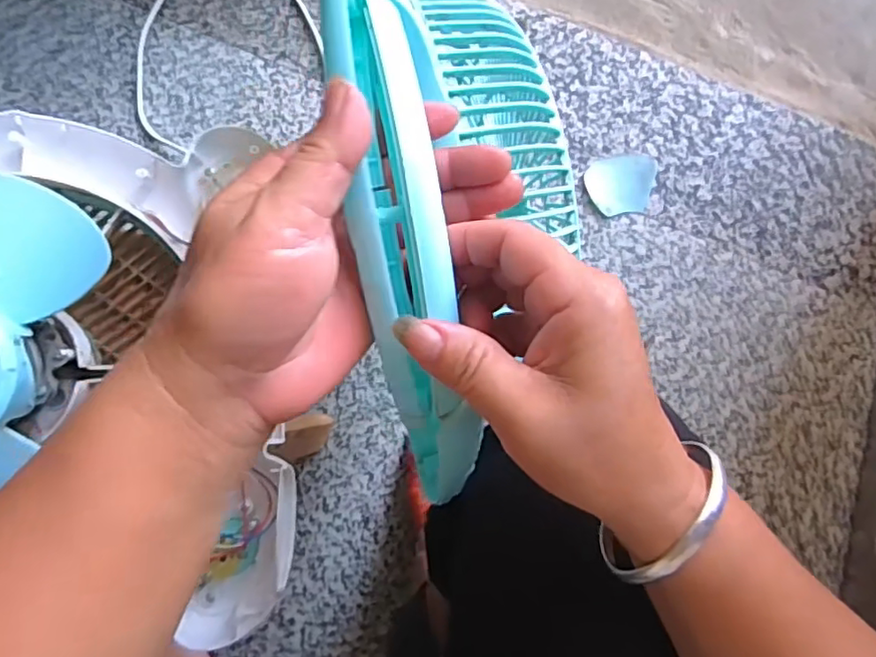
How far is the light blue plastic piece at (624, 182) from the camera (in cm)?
72.5
